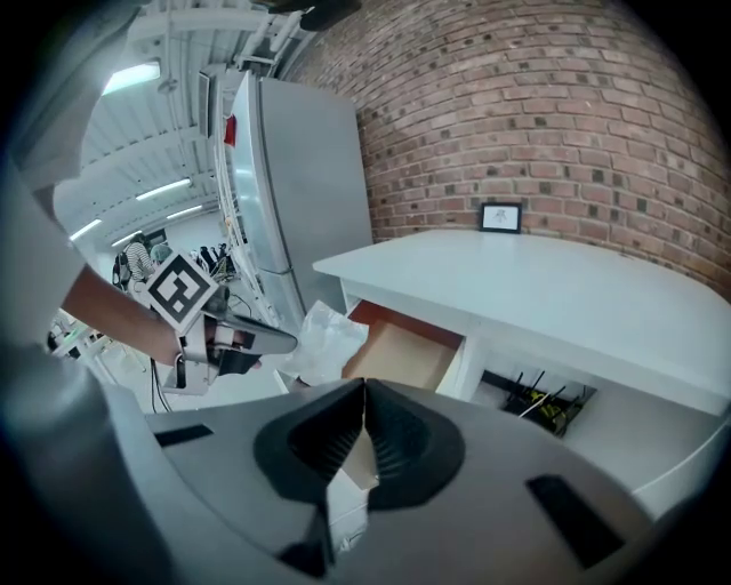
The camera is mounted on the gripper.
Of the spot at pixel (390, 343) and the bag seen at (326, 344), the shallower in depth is the bag seen at (326, 344).
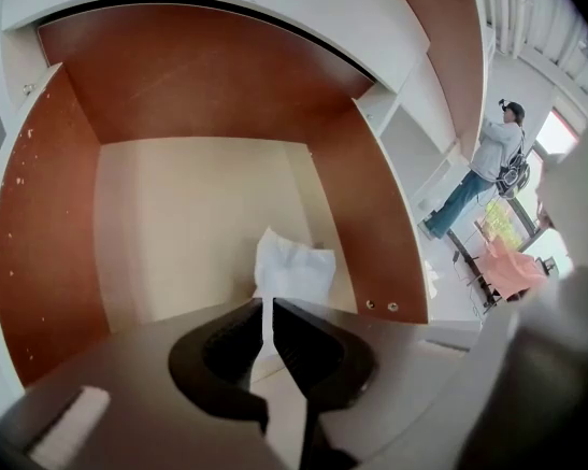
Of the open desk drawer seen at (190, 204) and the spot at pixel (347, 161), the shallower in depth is the open desk drawer seen at (190, 204).
